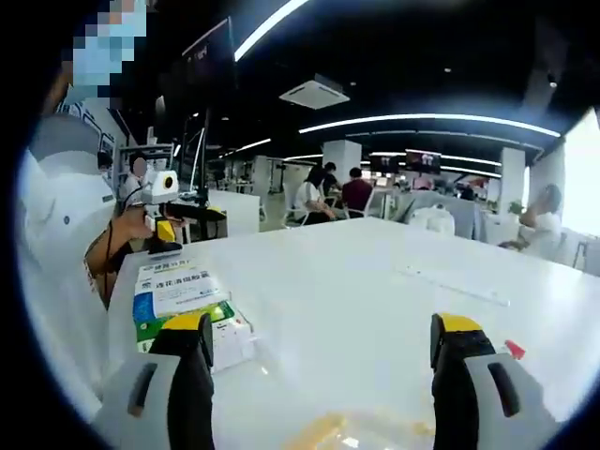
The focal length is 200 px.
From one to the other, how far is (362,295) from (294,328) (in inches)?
5.61

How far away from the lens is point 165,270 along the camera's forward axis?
22.4 centimetres

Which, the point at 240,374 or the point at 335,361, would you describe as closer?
the point at 240,374

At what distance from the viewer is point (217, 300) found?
0.188 m

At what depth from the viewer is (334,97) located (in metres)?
2.914

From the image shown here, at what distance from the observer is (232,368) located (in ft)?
0.526

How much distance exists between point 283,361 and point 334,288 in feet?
0.627

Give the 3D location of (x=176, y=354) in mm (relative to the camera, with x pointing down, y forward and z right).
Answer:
(54, 56, -61)

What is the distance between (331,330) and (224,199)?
1.989 metres

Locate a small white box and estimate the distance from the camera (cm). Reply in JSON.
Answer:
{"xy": [233, 343], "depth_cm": 15.9}

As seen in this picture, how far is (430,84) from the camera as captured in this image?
2.134 m

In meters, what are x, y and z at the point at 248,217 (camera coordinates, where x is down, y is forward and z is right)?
(-0.122, 2.064, -0.765)

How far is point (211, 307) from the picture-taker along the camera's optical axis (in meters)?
0.176

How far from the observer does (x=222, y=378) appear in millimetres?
144

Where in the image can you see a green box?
[150,330]

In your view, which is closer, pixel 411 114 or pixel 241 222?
pixel 241 222

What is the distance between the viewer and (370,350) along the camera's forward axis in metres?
0.206

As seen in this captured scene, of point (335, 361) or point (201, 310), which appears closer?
point (201, 310)

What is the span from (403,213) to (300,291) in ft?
3.318

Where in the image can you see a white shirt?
(57,233)
